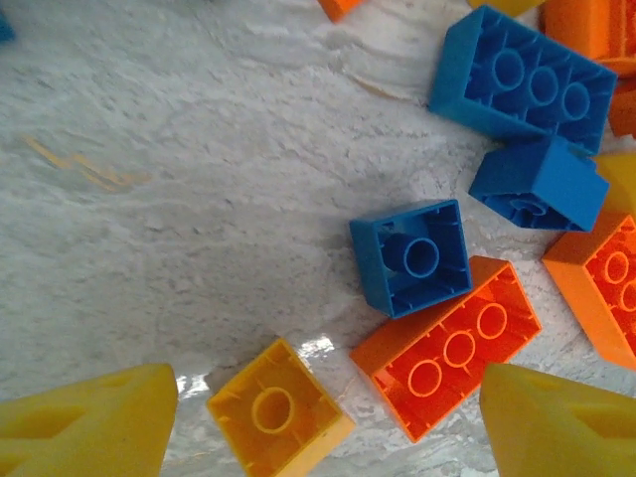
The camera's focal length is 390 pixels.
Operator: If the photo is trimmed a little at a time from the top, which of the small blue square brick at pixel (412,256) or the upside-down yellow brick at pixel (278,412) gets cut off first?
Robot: the small blue square brick
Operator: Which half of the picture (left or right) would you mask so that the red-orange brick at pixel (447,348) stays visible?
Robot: left
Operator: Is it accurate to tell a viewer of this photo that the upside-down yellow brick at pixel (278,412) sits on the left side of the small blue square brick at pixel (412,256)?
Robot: yes
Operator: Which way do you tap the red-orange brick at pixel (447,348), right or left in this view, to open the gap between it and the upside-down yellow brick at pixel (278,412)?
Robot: right
